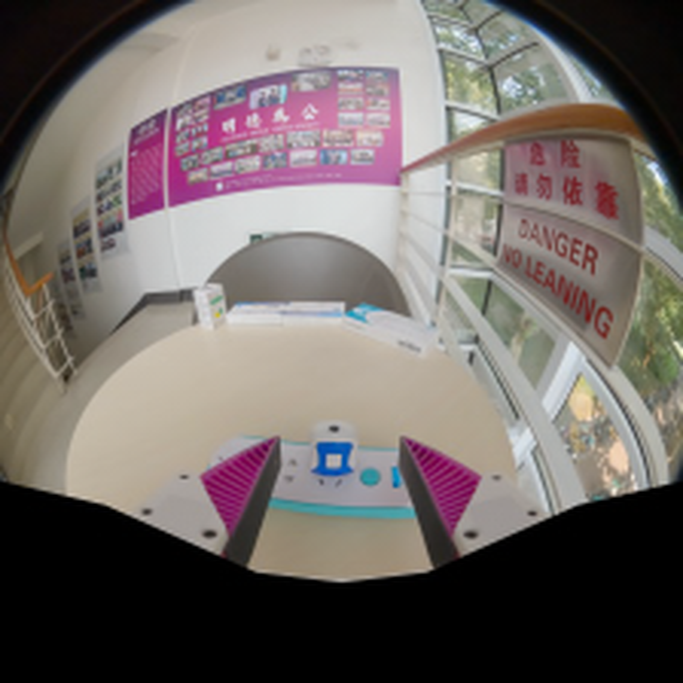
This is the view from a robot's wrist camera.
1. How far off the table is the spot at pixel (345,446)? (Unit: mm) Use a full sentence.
The spot at pixel (345,446) is 71 mm above the table.
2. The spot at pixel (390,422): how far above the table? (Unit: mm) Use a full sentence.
Relative to the table, the height of the spot at pixel (390,422) is 0 mm.
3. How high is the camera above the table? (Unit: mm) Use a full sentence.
The camera is 223 mm above the table.
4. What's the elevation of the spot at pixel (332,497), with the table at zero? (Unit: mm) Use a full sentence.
Measured up from the table, the spot at pixel (332,497) is at 27 mm.
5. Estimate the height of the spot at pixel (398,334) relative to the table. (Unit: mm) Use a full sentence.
Measured up from the table, the spot at pixel (398,334) is at 21 mm.
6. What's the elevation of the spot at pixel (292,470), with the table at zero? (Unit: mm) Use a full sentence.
Measured up from the table, the spot at pixel (292,470) is at 27 mm.
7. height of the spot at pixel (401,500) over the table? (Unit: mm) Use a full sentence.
Relative to the table, the height of the spot at pixel (401,500) is 27 mm.
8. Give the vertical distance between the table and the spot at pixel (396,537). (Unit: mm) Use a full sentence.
Relative to the table, the height of the spot at pixel (396,537) is 0 mm.
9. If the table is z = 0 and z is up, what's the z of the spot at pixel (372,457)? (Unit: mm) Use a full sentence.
The spot at pixel (372,457) is 28 mm above the table.
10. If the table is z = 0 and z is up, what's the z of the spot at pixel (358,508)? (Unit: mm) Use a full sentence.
Relative to the table, the height of the spot at pixel (358,508) is 22 mm.
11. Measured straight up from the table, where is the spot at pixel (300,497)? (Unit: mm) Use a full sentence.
Relative to the table, the height of the spot at pixel (300,497) is 28 mm.
